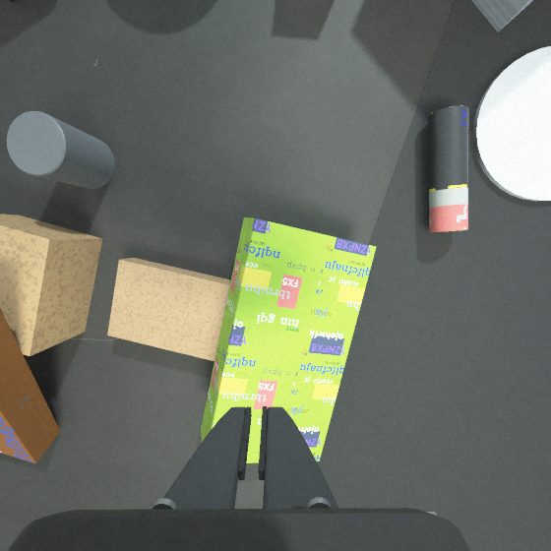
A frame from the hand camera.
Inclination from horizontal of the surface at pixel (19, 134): 0 degrees
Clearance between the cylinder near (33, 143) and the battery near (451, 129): 204 mm
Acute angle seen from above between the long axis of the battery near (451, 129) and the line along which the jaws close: 87 degrees
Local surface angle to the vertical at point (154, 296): 90 degrees
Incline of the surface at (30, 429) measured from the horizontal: 90 degrees
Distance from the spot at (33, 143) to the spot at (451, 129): 231 mm
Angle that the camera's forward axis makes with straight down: 8 degrees
